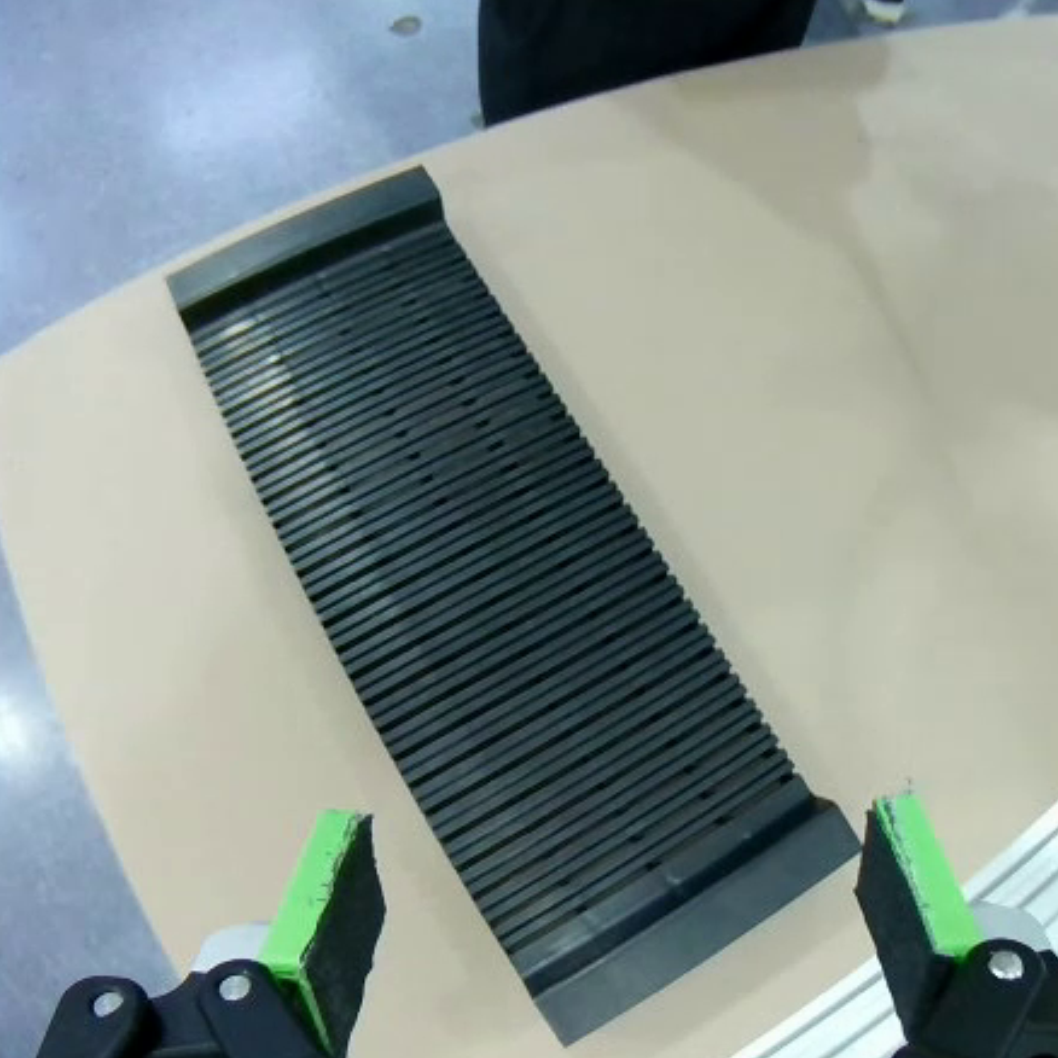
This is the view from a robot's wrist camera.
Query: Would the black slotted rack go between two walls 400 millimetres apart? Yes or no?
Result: Yes.
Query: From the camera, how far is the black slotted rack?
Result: 431 millimetres.
